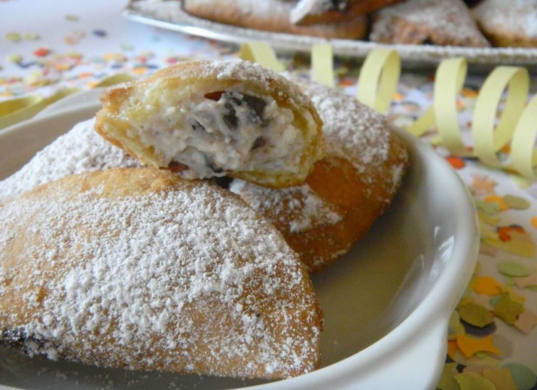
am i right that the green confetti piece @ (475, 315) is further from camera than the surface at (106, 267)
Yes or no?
yes
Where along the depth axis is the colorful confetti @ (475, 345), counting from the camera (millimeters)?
191 millimetres
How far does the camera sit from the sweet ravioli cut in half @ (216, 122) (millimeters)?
187 millimetres
